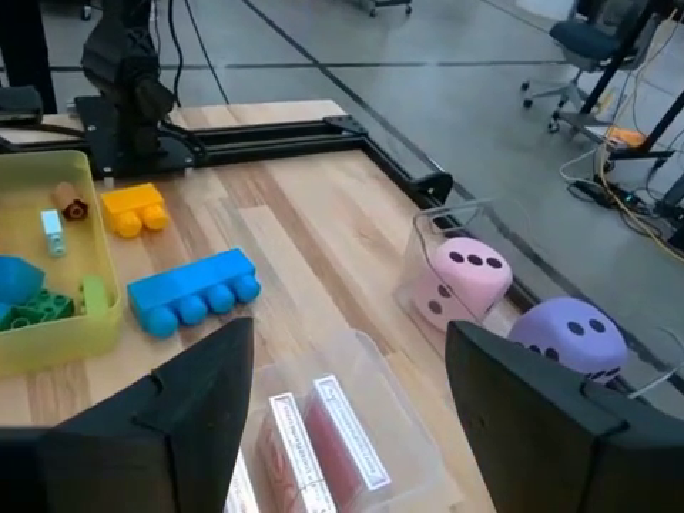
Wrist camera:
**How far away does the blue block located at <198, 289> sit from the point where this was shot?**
roughly 46.5 centimetres

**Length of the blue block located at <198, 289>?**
roughly 12.7 centimetres

